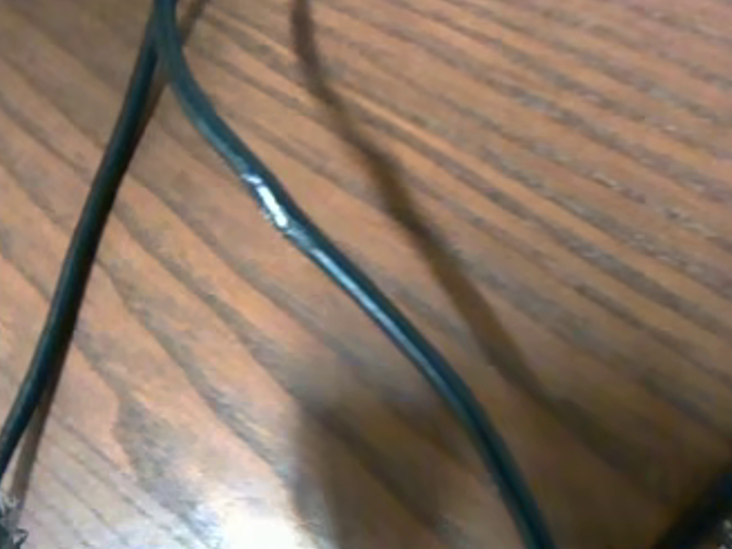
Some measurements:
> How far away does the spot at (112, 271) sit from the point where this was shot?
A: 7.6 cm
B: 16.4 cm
B: 16.4 cm
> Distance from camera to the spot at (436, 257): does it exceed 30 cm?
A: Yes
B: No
B: No
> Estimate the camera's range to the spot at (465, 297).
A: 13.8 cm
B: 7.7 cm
A: 13.8 cm
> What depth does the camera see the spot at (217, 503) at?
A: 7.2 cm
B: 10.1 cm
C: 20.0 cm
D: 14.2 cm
D: 14.2 cm
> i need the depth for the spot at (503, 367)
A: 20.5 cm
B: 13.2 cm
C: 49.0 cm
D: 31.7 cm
B: 13.2 cm
